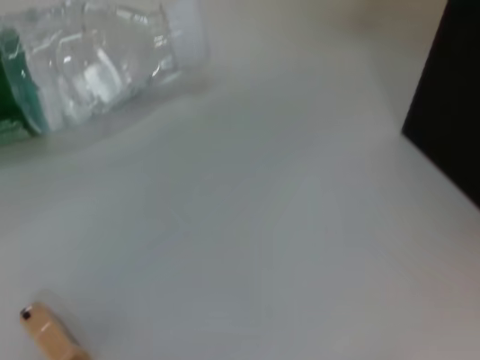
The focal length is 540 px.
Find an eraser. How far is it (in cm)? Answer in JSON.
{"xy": [56, 340], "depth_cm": 23.0}
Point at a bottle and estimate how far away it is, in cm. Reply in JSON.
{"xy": [49, 67], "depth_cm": 26.2}
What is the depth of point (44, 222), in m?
0.278
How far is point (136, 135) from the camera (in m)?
0.295
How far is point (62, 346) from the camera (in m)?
0.228
